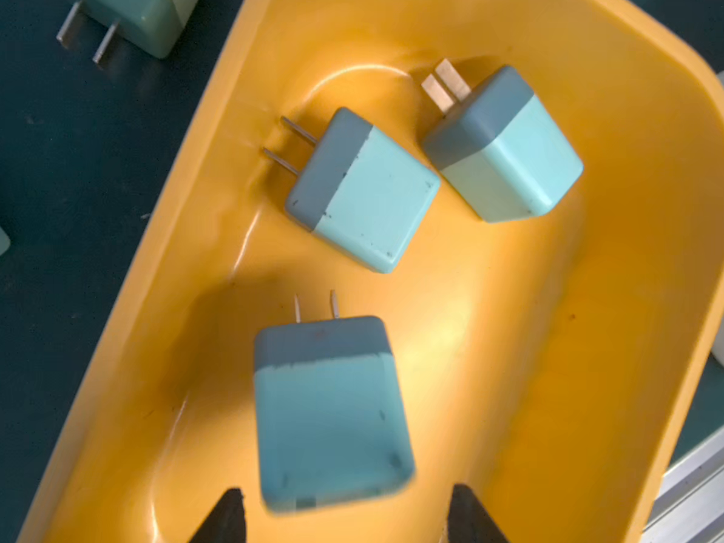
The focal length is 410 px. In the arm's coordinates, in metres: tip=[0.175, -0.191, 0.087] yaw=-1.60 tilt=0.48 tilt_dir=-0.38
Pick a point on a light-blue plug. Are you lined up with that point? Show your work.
Light-blue plug: pixel (327, 408)
Going straight down, the gripper lands at: (347, 479)
Offset right in the image ≈ -0.004 m
Offset up in the image ≈ 0.013 m
Image right, in the arm's axes = (cos(yaw), sin(yaw)) = (cos(-1.60), sin(-1.60)) = (-0.029, -1.000)
Image up, in the arm's axes = (-sin(yaw), cos(yaw)) = (1.000, -0.029)
Move = offset right · image right + offset up · image up = -0.004 · (-0.029, -1.000) + 0.013 · (1.000, -0.029) = (0.013, 0.004) m
Goal = tip + move = (0.175, -0.191) + (0.013, 0.004) = (0.188, -0.187) m
Distance to move = √(0.013² + 0.004²) = 0.014 m
Lined up (within 0.02 m)? 0.014 < 0.02, so yes
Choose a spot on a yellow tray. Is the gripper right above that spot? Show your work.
Yellow tray: pixel (655, 182)
Going straight down, the gripper lands at: (347, 479)
Offset right in the image ≈ 0.117 m
Offset up in the image ≈ 0.072 m
Image right, in the arm's axes = (cos(yaw), sin(yaw)) = (cos(-1.60), sin(-1.60)) = (-0.029, -1.000)
Image up, in the arm's axes = (-sin(yaw), cos(yaw)) = (1.000, -0.029)
Move = offset right · image right + offset up · image up = 0.117 · (-0.029, -1.000) + 0.072 · (1.000, -0.029) = (0.069, -0.119) m
Goal = tip + move = (0.175, -0.191) + (0.069, -0.119) = (0.244, -0.310) m
Distance to move = √(0.069² + (-0.119)²) = 0.138 m
Lined up (within 0.02 m)? 0.138 ≥ 0.02, so no
